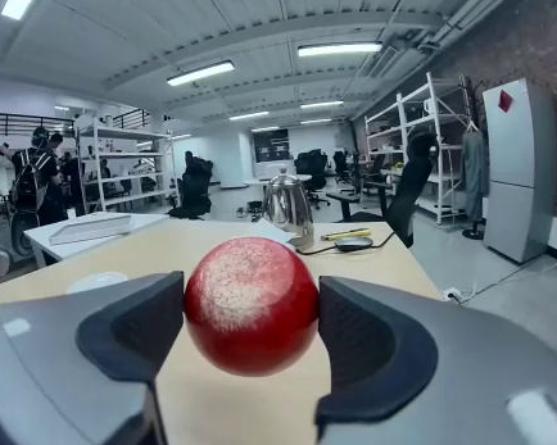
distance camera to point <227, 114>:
4.6 metres
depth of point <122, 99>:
2.7 metres
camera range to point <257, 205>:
3.9 metres
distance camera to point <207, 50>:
1.9 metres
